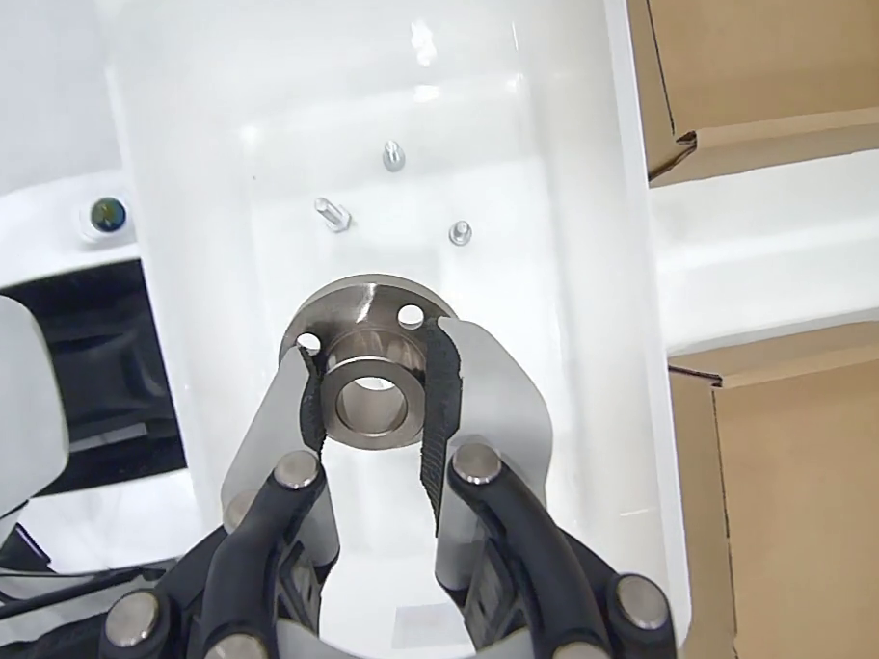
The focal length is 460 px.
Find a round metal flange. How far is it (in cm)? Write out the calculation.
Pixel: (364, 324)
Endpoints: (337, 440), (381, 275)
Apparent size = √((381 - 337)² + (440 - 275)²) = 171 px
Physical size ≈ 5.0 cm
Depth = focal length · physical size / apparent size = 460 · 5.0 / 171 = 13.5 cm
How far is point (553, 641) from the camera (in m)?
0.06
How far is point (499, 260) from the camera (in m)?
0.27
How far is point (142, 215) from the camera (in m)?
0.18
